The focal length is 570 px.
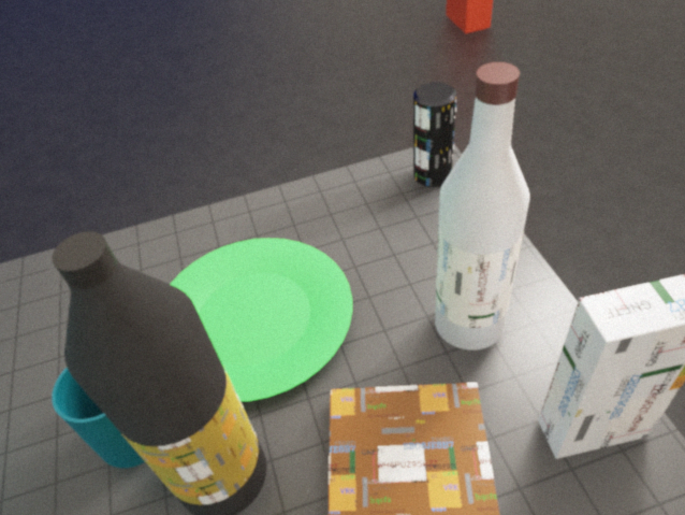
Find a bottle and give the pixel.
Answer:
(158, 378)

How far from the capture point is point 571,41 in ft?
7.811

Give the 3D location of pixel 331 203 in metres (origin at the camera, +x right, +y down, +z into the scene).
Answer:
(-0.016, -0.074, 0.795)

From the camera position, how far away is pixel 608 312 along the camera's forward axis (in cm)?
40.2

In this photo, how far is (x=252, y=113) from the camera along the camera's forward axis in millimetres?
2252

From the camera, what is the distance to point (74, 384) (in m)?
0.540

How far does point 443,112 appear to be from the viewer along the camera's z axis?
0.708 meters

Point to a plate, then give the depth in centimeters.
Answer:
(270,311), 67.1 centimeters

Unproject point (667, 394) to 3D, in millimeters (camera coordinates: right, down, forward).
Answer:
(267, 112, 467)

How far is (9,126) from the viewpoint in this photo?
2369mm

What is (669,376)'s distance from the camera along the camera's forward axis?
444 millimetres

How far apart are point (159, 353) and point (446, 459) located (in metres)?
0.290

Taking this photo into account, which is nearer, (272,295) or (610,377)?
(610,377)

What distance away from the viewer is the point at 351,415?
1.805 feet

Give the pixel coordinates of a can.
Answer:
(433, 132)

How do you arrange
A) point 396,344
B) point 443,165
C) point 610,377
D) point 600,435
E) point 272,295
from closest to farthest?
1. point 610,377
2. point 600,435
3. point 396,344
4. point 272,295
5. point 443,165

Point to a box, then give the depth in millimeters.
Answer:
[627, 361], 412 millimeters

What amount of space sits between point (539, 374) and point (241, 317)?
1.101 feet

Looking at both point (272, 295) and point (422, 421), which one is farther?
point (272, 295)

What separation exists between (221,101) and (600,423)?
2126mm

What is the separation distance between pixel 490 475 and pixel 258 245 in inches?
15.50
